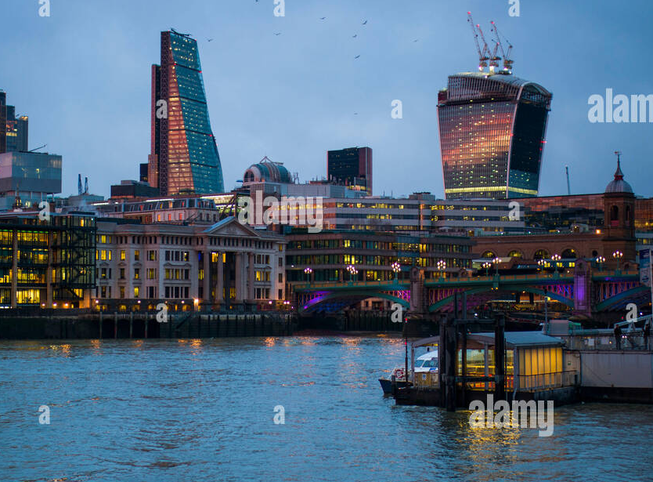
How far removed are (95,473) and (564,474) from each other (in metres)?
14.6

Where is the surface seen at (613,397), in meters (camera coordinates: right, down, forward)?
(13.96, 7.63, 53.93)

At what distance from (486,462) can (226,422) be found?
13900 mm

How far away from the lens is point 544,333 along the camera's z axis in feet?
185

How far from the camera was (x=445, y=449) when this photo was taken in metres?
39.0

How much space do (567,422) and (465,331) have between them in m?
6.15

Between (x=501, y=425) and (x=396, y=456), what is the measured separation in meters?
9.16

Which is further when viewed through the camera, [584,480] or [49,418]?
[49,418]

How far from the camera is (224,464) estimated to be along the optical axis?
35.8 meters

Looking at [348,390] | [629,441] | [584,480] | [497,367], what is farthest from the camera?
[348,390]

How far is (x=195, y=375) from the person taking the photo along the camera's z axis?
69713 millimetres

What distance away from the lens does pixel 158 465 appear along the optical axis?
35.4 m

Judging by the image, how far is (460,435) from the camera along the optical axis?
42330 millimetres

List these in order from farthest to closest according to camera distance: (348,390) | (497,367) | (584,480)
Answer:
(348,390)
(497,367)
(584,480)

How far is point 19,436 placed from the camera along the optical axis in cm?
4180

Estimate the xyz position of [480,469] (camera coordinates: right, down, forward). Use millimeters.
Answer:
(4878, 7263, 34970)

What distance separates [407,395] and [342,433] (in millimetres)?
9223

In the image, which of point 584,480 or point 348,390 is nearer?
point 584,480

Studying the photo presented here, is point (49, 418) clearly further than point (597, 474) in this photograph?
Yes

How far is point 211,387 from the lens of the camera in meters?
61.6

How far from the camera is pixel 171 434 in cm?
4273

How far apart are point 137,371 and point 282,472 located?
1591 inches

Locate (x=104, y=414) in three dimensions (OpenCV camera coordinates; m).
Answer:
(-9.98, 7.79, 48.85)
